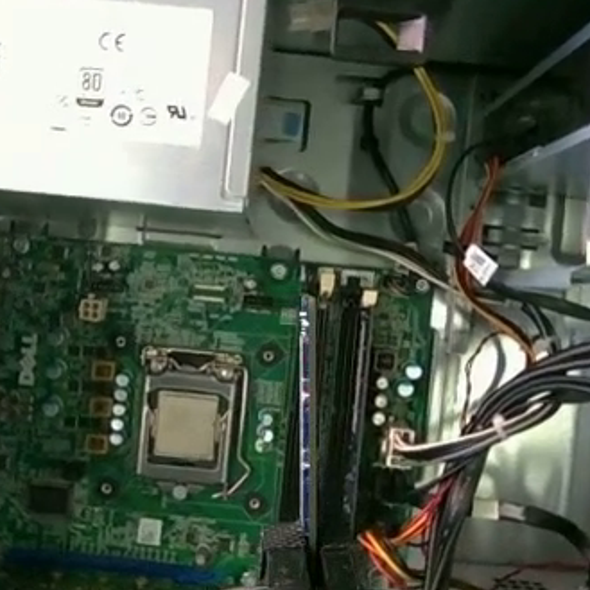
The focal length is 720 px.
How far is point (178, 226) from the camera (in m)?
0.362
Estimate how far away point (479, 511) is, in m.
0.314
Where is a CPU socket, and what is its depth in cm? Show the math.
Location: (192, 388)
Edge pixels: (188, 484), (196, 351)
Size in pixels = √((196 − 188)² + (484 − 351)²) = 133 px
Real size ≈ 6.6 cm
Depth = focal length × real size ÷ size in pixels = 720 × 6.6 ÷ 133 = 35.7 cm
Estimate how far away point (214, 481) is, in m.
0.353
